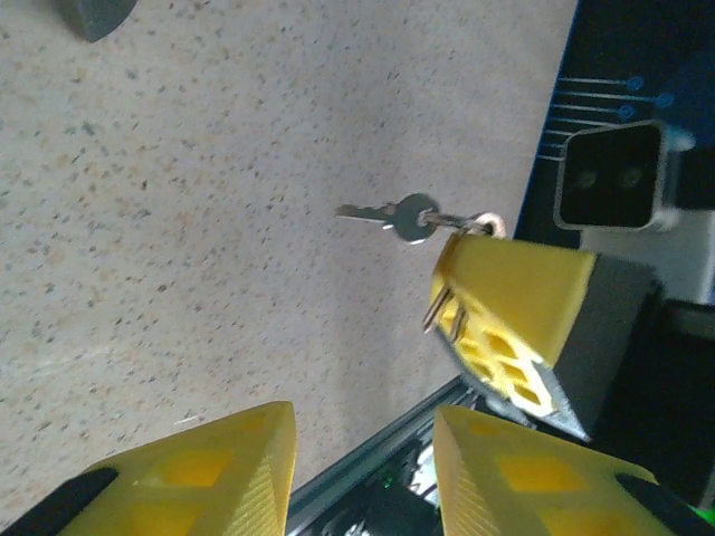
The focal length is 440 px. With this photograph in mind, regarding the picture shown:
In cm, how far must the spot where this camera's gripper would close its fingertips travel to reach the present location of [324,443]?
29.7

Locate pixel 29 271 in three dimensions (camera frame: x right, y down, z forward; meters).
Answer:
(-0.118, 0.002, 0.155)

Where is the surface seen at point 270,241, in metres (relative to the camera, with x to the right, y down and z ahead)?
(-0.049, -0.015, 0.248)

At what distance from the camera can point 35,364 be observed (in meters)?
0.165

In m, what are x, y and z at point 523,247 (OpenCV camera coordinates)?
(0.046, -0.006, 0.122)

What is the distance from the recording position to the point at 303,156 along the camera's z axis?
0.816ft

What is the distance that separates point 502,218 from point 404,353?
0.245m

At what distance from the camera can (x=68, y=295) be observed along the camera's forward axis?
0.168 m

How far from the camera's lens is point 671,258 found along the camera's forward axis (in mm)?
166

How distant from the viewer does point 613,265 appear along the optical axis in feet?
0.407

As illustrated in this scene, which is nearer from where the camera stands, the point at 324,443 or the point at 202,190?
the point at 202,190

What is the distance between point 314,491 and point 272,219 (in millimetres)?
259

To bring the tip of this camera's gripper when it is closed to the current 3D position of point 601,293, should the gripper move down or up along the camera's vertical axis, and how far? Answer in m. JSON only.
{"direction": "up", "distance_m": 0.027}

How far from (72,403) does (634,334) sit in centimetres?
21.7

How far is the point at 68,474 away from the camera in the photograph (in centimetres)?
18.9

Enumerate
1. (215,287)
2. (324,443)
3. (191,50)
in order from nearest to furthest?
(191,50)
(215,287)
(324,443)

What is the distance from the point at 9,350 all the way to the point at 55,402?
3.2 cm

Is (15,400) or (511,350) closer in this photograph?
(511,350)

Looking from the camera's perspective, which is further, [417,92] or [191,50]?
[417,92]

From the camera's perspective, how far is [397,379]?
1.469 feet

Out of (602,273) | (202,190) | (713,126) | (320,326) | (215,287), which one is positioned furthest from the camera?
(713,126)

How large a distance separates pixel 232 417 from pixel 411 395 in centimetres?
44.0

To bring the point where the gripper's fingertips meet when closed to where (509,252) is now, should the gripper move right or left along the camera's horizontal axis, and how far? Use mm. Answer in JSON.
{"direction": "right", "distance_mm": 42}

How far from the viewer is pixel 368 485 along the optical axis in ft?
1.503

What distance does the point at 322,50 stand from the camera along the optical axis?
23.6 cm

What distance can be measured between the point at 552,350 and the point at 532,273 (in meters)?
0.021

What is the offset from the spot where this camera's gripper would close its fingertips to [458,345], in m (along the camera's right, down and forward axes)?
(0.034, -0.007, 0.057)
